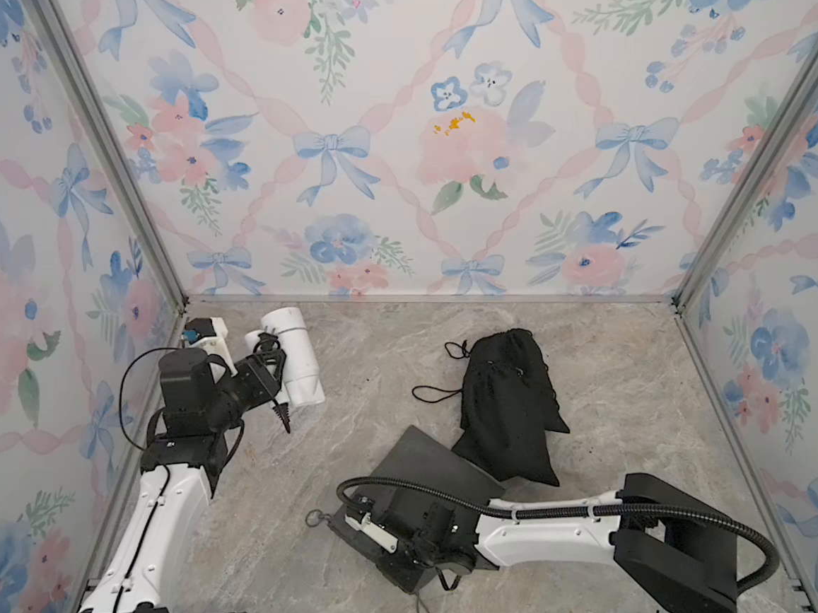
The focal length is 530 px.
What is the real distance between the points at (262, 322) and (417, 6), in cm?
54.5
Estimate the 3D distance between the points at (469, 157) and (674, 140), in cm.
37.2
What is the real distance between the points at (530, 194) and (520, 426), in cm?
47.1
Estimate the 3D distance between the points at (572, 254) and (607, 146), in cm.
25.3
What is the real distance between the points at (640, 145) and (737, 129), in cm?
16.6
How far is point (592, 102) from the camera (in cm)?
91.6
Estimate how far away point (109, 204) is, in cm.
98.7
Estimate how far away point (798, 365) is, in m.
0.912
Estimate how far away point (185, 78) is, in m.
0.883
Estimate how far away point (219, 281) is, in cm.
123.5
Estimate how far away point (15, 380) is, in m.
0.732
